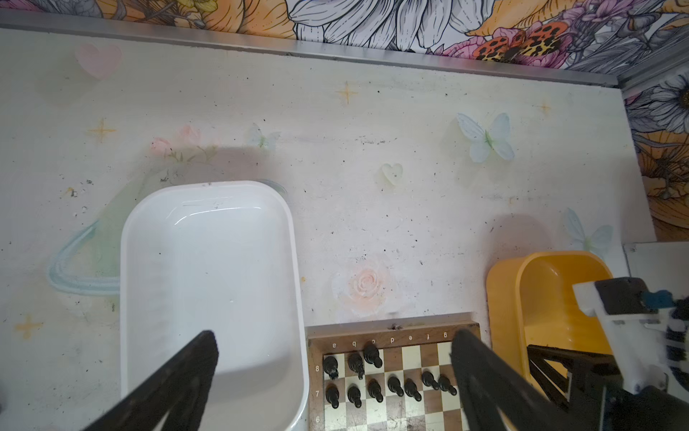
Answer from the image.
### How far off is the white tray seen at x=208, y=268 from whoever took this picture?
29.9 cm.

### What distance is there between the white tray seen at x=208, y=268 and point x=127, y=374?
11.1 cm.

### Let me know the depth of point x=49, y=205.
28.2 cm.

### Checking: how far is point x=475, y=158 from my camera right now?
40.2 cm.

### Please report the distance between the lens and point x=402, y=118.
38.9 cm.

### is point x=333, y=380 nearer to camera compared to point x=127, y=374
No.

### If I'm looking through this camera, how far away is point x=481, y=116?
41.9 cm.

